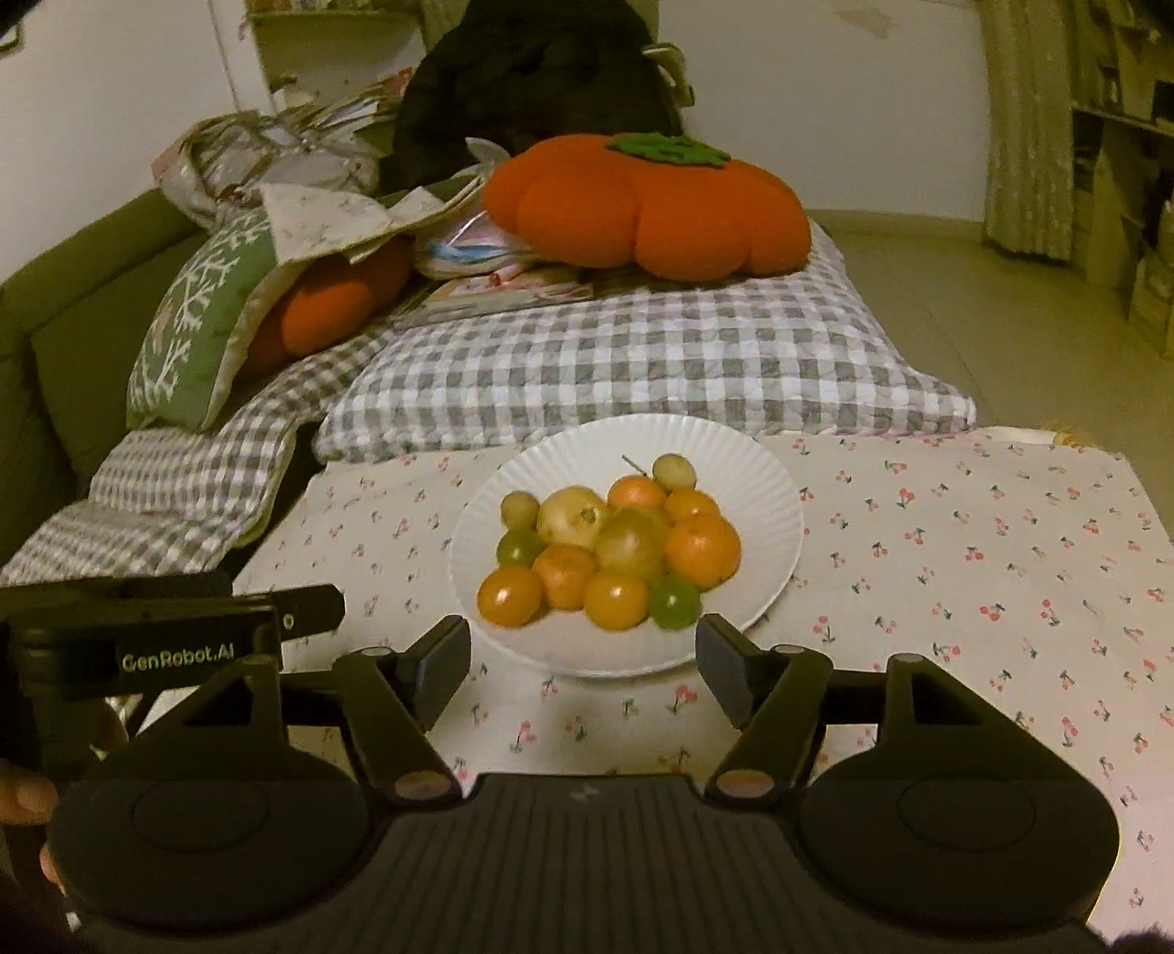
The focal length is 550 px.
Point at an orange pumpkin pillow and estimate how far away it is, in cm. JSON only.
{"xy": [674, 207], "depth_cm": 44.9}
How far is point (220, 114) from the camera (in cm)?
99.1
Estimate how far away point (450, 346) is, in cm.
50.7
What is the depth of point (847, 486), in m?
0.353
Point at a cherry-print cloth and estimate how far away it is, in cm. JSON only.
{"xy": [1021, 564], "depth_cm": 26.6}
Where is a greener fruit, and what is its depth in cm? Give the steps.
Location: (674, 601)
Edges: (675, 574), (675, 630)
Size in pixels = 630 - 574 = 56 px
Real size ~ 2.8 cm
Distance from the camera = focal length * real size / size in pixels = 550 * 2.8 / 56 = 27.5 cm
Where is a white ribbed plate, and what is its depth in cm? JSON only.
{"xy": [756, 494], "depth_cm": 32.2}
